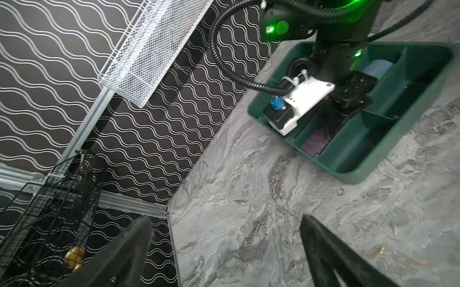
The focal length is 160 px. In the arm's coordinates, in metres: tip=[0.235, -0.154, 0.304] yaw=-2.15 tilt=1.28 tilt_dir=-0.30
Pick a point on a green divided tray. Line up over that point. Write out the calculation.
Green divided tray: pixel (406, 91)
Spot straight below the gripper: (347, 260)
Error right in the image ≈ 0.198 m
Error up in the image ≈ 0.223 m
Image right, in the arm's axes = (cos(yaw), sin(yaw)) = (cos(-2.15), sin(-2.15)) = (-0.547, -0.837)
Image up, in the arm's axes = (-sin(yaw), cos(yaw)) = (0.837, -0.547)
Move = error right × image right + error up × image up = 0.198 × (-0.547, -0.837) + 0.223 × (0.837, -0.547) = (0.078, -0.288) m
Target = tip + move = (0.235, -0.154) + (0.078, -0.288) = (0.313, -0.442) m
Length of the move = √(0.078² + (-0.288)²) = 0.298 m
Lined up before moving (within 0.02 m)? 0.298 ≥ 0.02, so no
